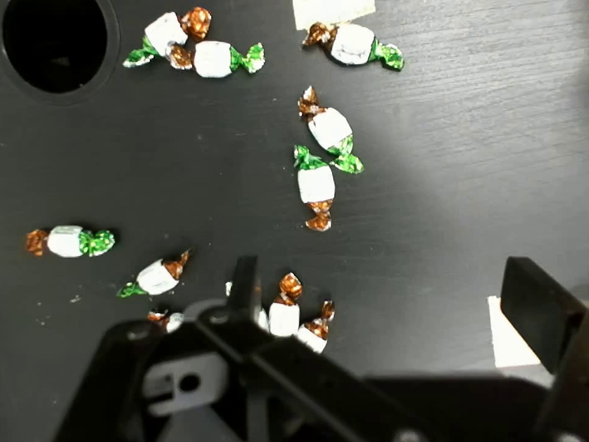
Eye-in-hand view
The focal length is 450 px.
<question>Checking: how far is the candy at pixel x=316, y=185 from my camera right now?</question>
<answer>0.287 metres</answer>
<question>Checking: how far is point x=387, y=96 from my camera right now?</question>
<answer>0.283 metres</answer>
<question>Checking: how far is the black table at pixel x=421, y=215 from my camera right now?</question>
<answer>0.293 metres</answer>
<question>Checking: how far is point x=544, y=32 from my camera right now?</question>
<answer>0.270 metres</answer>
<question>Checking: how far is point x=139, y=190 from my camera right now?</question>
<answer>0.307 metres</answer>
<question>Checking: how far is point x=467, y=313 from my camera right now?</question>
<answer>0.300 metres</answer>
